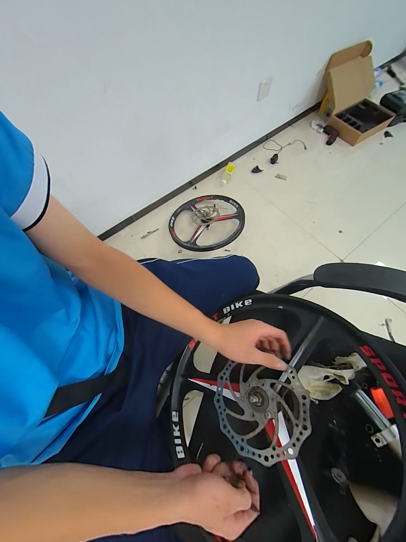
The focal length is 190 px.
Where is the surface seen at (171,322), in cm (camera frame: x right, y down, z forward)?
(-5.4, 8.7, 32.7)

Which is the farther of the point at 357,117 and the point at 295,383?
the point at 357,117

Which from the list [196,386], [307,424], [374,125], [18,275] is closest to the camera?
[18,275]

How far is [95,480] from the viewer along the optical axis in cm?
25.2

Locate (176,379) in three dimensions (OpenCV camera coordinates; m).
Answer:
(-0.062, 0.255, 0.450)

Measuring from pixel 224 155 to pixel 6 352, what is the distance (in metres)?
1.685

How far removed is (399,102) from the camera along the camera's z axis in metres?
1.317

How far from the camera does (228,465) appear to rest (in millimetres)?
308

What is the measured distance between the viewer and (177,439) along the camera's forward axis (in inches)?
15.22

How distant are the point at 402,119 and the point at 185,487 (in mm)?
2356

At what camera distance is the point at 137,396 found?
392 mm

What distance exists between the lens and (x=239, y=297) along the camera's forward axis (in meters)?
0.468

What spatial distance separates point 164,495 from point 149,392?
0.176 m

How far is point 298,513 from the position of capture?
27.8cm

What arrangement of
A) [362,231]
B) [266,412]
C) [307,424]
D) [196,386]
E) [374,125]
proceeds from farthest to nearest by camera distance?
[374,125] > [362,231] > [196,386] > [266,412] > [307,424]

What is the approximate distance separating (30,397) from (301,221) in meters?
1.288

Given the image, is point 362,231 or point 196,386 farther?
point 362,231

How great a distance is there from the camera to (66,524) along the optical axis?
220 millimetres

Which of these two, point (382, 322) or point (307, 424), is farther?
point (382, 322)

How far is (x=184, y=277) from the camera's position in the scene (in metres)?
0.446

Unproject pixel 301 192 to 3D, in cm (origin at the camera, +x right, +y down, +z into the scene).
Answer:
(61.6, -48.8, 120.2)

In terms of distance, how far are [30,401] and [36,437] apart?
13.8 centimetres

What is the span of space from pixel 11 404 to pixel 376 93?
2.657m
